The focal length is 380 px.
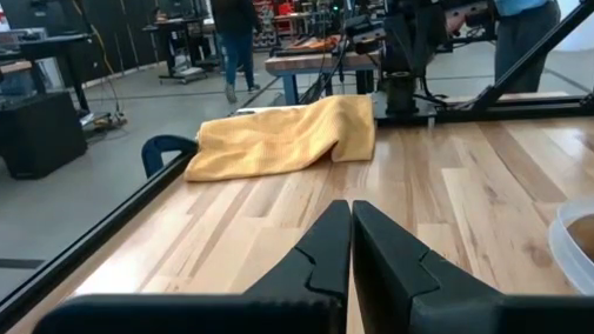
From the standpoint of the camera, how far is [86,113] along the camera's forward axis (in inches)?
151.24

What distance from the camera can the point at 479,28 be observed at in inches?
18.69

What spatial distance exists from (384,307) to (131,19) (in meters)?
5.510

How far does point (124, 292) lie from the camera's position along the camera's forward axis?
36.8cm

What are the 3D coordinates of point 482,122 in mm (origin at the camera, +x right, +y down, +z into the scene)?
(332, -79, 657)

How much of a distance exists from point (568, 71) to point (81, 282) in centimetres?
422.8

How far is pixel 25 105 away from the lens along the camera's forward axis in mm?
2882

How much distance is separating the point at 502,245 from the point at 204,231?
0.318 meters

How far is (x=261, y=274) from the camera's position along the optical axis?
364 millimetres

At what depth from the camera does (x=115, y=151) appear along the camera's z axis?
3.350m

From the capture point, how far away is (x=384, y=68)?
68.1 centimetres

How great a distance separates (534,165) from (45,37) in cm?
419.2

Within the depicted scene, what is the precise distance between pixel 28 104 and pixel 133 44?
2248mm

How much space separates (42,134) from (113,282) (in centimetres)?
316.3

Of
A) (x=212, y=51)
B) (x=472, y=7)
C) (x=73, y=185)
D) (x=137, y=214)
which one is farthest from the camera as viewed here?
(x=212, y=51)

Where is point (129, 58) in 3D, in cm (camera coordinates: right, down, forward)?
(-207.7, -136.1, 483.3)

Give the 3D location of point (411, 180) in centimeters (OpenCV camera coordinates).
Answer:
(15.2, 1.8, 50.0)

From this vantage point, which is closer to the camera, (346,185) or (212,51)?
(346,185)

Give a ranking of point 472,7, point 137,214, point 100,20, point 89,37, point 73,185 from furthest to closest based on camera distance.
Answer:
point 100,20 > point 89,37 > point 73,185 > point 137,214 > point 472,7

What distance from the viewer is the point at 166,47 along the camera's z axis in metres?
4.927

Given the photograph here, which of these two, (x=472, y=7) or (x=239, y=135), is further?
(x=239, y=135)

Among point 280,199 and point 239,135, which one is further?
point 239,135

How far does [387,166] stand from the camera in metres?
0.552
